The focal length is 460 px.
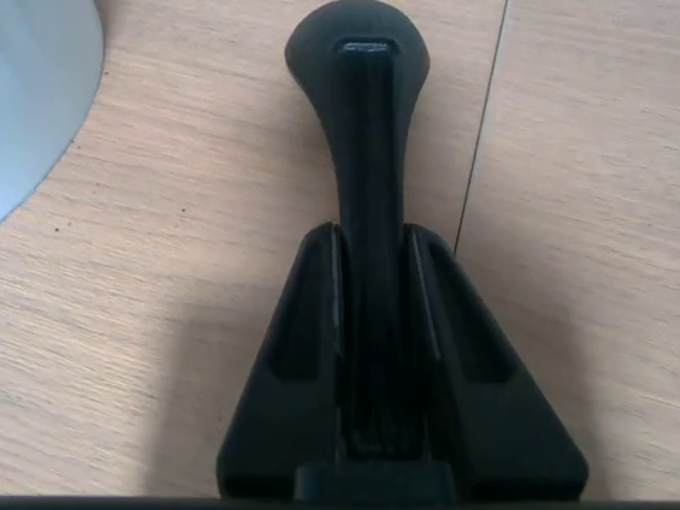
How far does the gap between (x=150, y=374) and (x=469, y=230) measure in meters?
0.105

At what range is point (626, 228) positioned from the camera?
0.153 meters

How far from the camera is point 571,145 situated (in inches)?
6.42

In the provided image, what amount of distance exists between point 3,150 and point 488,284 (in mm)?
149

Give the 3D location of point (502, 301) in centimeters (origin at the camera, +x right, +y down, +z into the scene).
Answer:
(4.9, 1.4, 14.0)

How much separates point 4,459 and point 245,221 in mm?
89

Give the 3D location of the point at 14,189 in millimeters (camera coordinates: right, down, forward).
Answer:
(-101, -20, 142)

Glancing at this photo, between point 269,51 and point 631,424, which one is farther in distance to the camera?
point 269,51

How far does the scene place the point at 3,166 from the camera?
0.136 meters

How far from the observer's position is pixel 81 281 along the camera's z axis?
136 mm

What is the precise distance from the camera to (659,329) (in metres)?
0.139

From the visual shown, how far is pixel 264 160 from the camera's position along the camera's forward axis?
15.6 centimetres

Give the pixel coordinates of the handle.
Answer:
(361,128)

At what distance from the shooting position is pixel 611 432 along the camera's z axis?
0.125 m

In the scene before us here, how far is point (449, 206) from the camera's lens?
0.154 meters

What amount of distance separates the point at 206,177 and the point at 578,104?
5.32 inches
